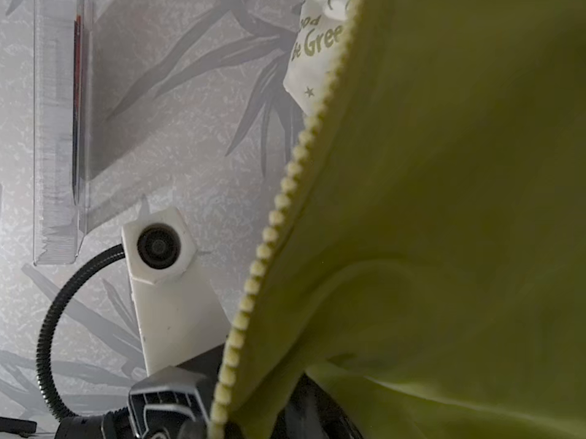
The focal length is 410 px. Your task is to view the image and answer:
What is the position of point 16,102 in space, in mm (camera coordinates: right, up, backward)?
(-418, 167, -548)

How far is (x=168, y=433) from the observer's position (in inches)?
6.04

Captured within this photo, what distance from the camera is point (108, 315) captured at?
68.0 cm

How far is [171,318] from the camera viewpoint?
0.196 metres

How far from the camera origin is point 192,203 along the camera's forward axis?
0.676 metres

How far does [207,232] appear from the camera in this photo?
2.287 feet

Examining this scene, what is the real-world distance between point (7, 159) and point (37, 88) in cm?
18.0

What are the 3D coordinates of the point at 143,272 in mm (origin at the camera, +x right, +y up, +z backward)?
(-74, -24, -192)

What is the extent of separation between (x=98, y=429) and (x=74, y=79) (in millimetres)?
407

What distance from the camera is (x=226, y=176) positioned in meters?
0.684

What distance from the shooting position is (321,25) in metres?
0.297

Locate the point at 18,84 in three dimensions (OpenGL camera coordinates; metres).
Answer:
(-0.413, 0.190, -0.543)

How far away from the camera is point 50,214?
0.508 metres

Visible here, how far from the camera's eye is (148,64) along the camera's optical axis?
0.597 m
